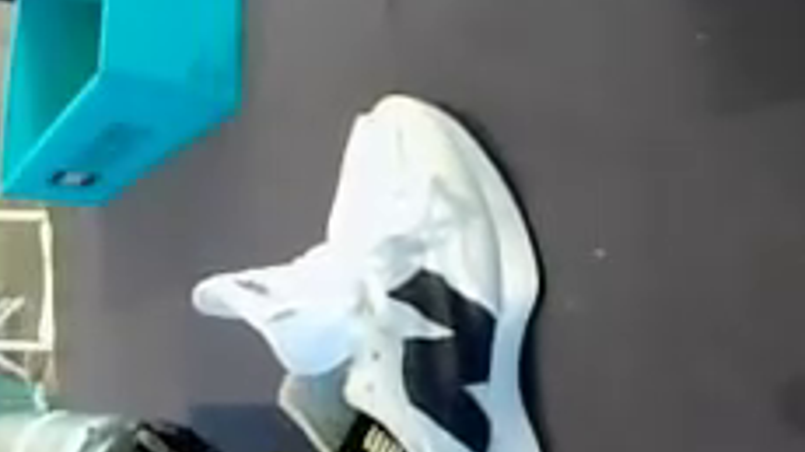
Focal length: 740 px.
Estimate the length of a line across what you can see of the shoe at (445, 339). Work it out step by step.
Physical size ≈ 14.8 cm
Edge pixels: (287, 410), (537, 299)
Size in the image = √((537 - 287)² + (410 - 299)²) = 274 px
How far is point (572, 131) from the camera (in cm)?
39.7
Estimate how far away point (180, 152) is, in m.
0.706
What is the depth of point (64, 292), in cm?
95.0
